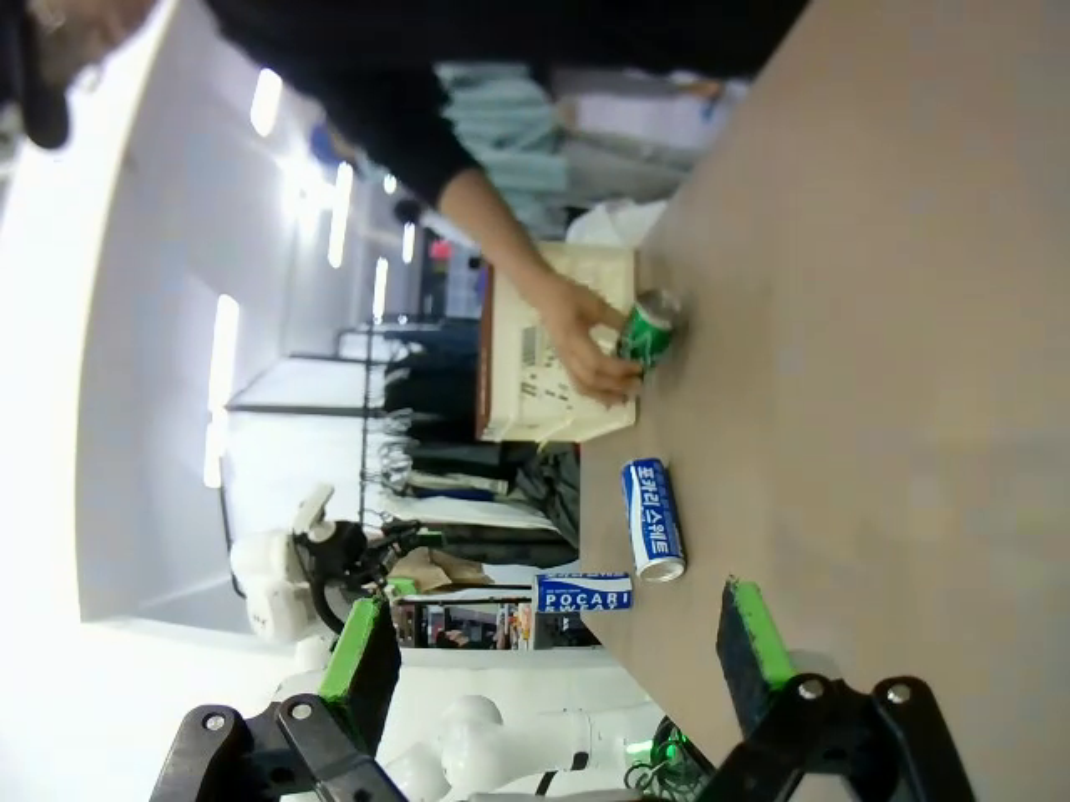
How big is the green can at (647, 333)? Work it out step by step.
True span ≈ 8.2 cm
Edges: (635, 360), (666, 293)
Span in pixels = √((666 − 635)² + (360 − 293)²) = 74 px
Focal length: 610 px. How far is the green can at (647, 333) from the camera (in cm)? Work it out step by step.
Depth = focal length × true span ÷ span in pixels = 610 × 8.2 ÷ 74 = 67.6 cm
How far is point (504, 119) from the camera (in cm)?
168.6
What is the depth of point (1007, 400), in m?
0.216
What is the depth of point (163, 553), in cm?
237.0
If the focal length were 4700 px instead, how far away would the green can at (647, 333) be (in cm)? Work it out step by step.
Depth = focal length × true span ÷ span in pixels = 4700 × 8.2 ÷ 74 = 520.8 cm
